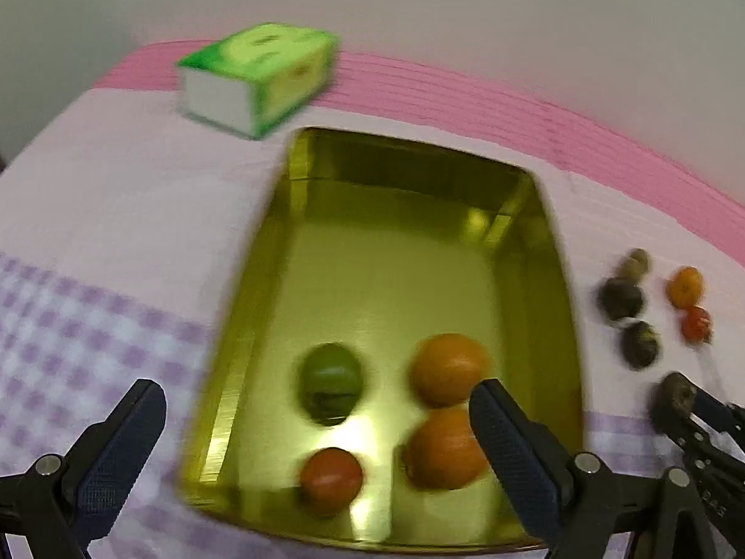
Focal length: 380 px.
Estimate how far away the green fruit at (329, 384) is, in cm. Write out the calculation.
Real size ≈ 3.2 cm
Edge pixels: (296, 384), (365, 384)
Size in the image = 365 − 296 = 69 px
Depth = focal length × real size ÷ size in the image = 380 × 3.2 ÷ 69 = 17.6 cm
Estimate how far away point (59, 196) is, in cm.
27.5
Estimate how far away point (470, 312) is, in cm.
22.6
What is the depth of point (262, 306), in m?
0.221
